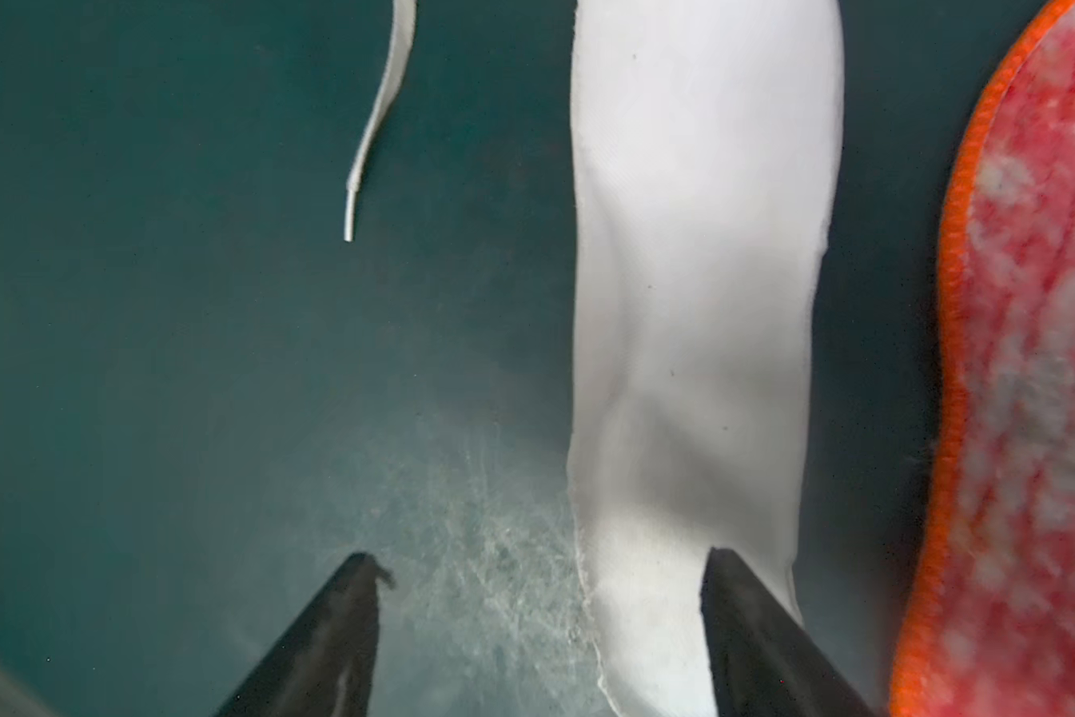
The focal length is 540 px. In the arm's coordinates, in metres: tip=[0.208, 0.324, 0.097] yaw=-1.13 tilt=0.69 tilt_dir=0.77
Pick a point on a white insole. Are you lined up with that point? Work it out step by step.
White insole: at (694, 228)
Where the gripper would land if lowered vertically: (608, 504)
Error right in the picture: about 0.029 m
Error up in the picture: about 0.077 m
Picture right, in the arm's axes = (cos(yaw), sin(yaw)) = (cos(-1.13), sin(-1.13)) = (0.427, -0.904)
Picture up, in the arm's axes = (-sin(yaw), cos(yaw)) = (0.904, 0.427)
Move = error right * picture right + error up * picture up = 0.029 * (0.427, -0.904) + 0.077 * (0.904, 0.427) = (0.082, 0.007) m
New position = tip + move = (0.208, 0.324) + (0.082, 0.007) = (0.290, 0.331) m
Distance to move = sqrt(0.082^2 + 0.007^2) = 0.082 m
Lined up (within 0.02 m)? 0.082 >= 0.02, so no
